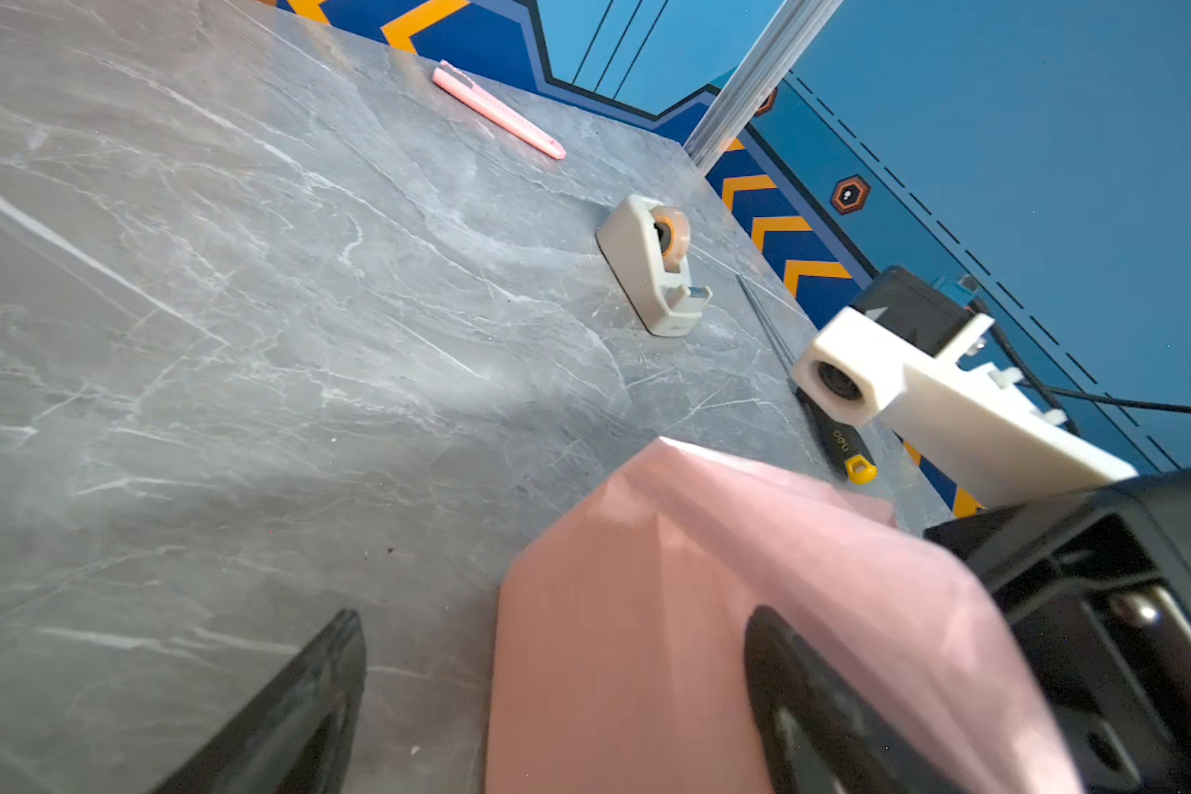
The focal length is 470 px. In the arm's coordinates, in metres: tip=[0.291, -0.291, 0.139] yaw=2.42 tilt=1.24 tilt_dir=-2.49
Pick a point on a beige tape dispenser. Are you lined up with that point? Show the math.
Beige tape dispenser: at (646, 230)
Going straight down, the gripper lands at: (388, 720)
Error right in the image ≈ 0.130 m
Error up in the image ≈ 0.318 m
Image right, in the arm's axes = (cos(yaw), sin(yaw)) = (cos(2.42), sin(2.42)) = (-0.751, 0.661)
Image up, in the arm's axes = (-sin(yaw), cos(yaw)) = (-0.661, -0.751)
Move = error right × image right + error up × image up = 0.130 × (-0.751, 0.661) + 0.318 × (-0.661, -0.751) = (-0.308, -0.153) m
New position = tip + move = (0.291, -0.291) + (-0.308, -0.153) = (-0.017, -0.444) m
Length of the move = √((-0.308)² + (-0.153)²) = 0.344 m
Lined up (within 0.02 m)? 0.344 ≥ 0.02, so no
